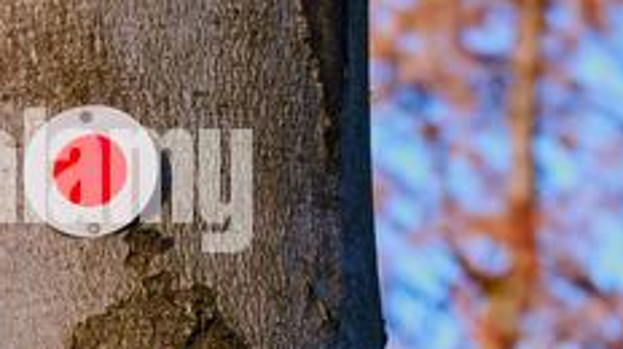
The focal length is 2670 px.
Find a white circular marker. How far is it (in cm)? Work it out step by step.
Position in the image: (89, 170)
Opposite edges: (25, 197), (154, 146)
Size in the image = sqrt((154 - 25)^2 + (197 - 146)^2) = 139 px
Physical size ≈ 9.0 cm
Distance = focal length * physical size / size in the image = 2670 * 9.0 / 139 = 172.9 cm
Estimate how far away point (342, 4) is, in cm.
183.9
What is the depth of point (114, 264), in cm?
172.3
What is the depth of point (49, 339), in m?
1.721
